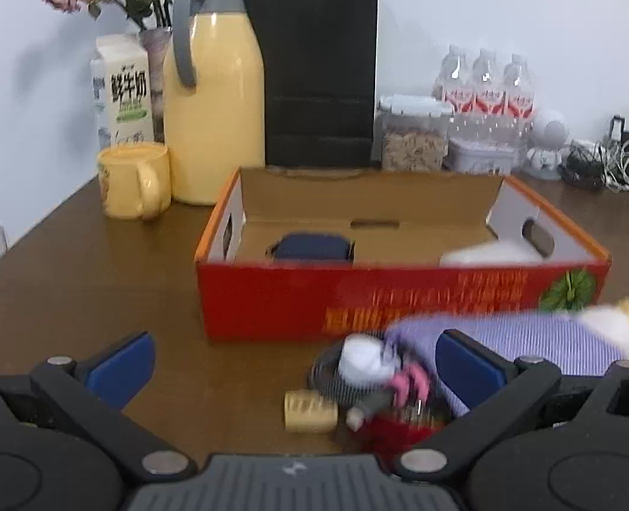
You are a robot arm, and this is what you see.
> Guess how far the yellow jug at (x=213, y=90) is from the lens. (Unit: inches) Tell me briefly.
Somewhere near 20.1 in.
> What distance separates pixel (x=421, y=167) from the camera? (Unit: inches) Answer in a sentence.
It's about 27.0 in away.
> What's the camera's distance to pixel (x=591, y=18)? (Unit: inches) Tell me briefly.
Looks like 26.7 in.
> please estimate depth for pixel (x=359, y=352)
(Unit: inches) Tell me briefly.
Close to 10.8 in.
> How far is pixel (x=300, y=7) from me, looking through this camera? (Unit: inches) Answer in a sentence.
The depth is 23.5 in.
